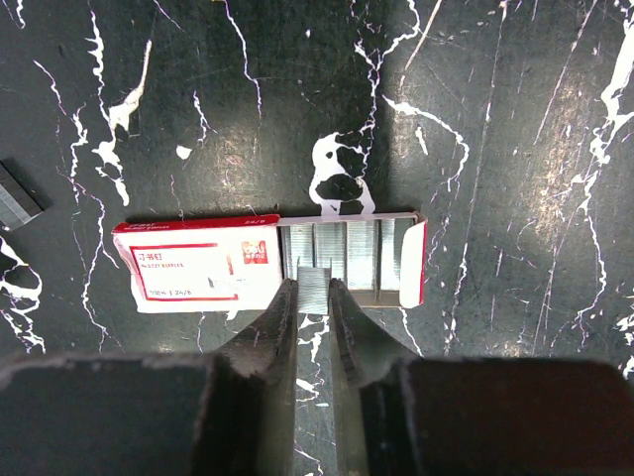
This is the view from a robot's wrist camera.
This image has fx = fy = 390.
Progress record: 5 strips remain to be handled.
Q: distance between the point at 69,351 and the point at 268,27? Use cm. Roughly is fine. Return JSON.
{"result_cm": 18}
Between the point at 218,383 and the point at 349,335, what's the distance? Use cm. Roughly is fine. Return JSON.
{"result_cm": 6}
The point at 349,335 or the loose staple strip at pixel 15,203: which one is nearer the camera? Return JSON.
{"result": "point at 349,335"}
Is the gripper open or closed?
The gripper is closed around a small silver-grey piece.
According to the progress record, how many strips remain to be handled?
5 strips
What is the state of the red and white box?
Open, with contents visible
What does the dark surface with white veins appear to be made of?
It appears to be made of marble or a marble-like material.
